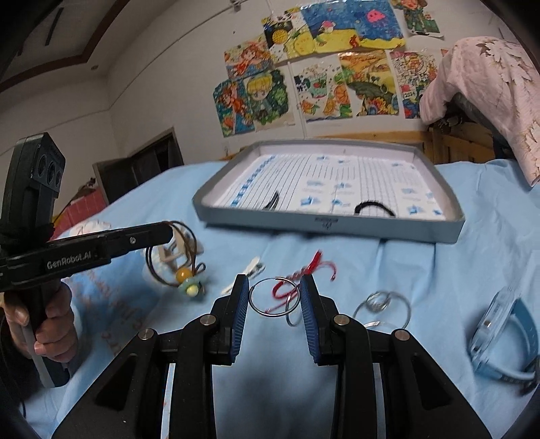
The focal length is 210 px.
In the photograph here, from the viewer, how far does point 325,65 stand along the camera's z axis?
79.8 cm

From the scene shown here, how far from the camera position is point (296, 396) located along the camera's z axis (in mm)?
94

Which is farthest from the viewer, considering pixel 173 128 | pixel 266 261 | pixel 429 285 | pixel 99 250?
pixel 173 128

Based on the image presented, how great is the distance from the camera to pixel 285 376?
0.109 metres

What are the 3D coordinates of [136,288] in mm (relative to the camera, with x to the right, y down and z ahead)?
(-173, 77, 216)

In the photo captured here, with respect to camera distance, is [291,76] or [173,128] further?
[173,128]

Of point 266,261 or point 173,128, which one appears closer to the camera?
point 266,261

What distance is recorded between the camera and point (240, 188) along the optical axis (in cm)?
33.7

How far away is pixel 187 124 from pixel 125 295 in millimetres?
1463

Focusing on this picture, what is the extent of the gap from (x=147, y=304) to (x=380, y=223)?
0.885 ft

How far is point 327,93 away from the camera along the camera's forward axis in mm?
882

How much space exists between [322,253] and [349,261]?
0.031m

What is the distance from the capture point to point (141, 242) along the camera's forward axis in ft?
0.414

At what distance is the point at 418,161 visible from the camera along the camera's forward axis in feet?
0.995

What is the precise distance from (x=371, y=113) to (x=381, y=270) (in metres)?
0.990

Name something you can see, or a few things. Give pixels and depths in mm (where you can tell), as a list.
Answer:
- bed (388, 270): 171 mm
- shiny thin metal hoop (274, 298)
- thin brown cord necklace (175, 256)
- grey cardboard tray (337, 226): 207 mm

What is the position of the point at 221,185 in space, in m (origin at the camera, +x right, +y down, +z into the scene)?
(-0.085, -0.070, 0.337)

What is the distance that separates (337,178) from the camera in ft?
1.021
